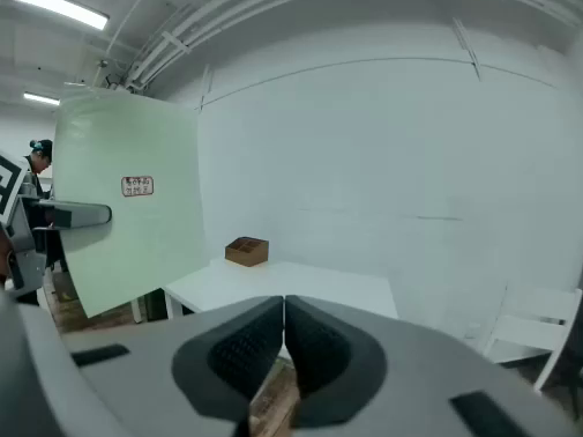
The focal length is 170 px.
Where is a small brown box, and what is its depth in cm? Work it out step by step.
Position in the image: (246, 252)
Edges: (225, 252), (268, 252)
Apparent span = 268 − 225 = 43 px
True span ≈ 24.0 cm
Distance = focal length × true span / apparent span = 170 × 24.0 / 43 = 94.9 cm
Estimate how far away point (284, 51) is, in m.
1.259
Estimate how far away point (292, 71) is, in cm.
118.6
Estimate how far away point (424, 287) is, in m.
0.804
